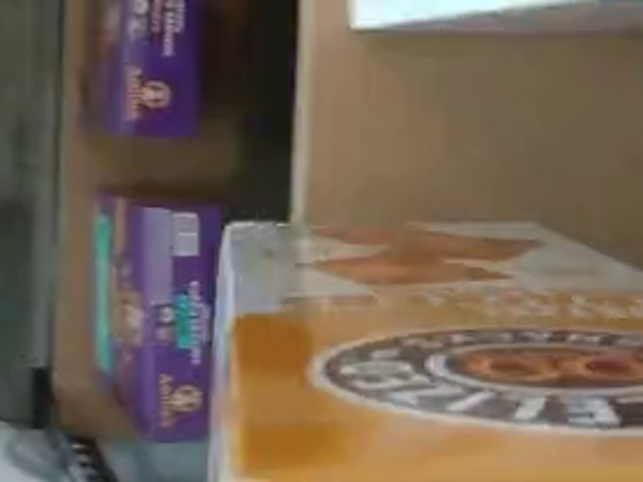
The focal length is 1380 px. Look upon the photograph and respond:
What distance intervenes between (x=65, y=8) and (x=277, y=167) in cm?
65.0

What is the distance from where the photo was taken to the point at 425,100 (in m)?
0.360

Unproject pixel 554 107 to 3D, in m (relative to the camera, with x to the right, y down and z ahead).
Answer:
(0.062, -0.035, 0.370)

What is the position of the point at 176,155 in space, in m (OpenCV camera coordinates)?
(-0.105, -0.062, 1.002)

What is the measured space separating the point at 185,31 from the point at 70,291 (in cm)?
27.6

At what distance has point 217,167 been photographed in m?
1.011

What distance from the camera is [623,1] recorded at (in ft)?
0.749

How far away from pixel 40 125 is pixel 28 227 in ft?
0.256

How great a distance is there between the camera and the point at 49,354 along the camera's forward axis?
104.3 cm

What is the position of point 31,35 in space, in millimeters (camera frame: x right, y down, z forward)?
(-220, -155, 1037)

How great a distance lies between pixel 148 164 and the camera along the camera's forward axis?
0.997m

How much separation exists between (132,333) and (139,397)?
0.133 feet

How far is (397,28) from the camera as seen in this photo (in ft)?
1.107

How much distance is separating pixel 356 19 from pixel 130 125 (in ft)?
1.494

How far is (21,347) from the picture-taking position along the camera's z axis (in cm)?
106.0

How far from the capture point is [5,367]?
105.8cm

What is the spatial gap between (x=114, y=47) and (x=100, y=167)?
0.185 metres

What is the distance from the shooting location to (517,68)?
14.40 inches
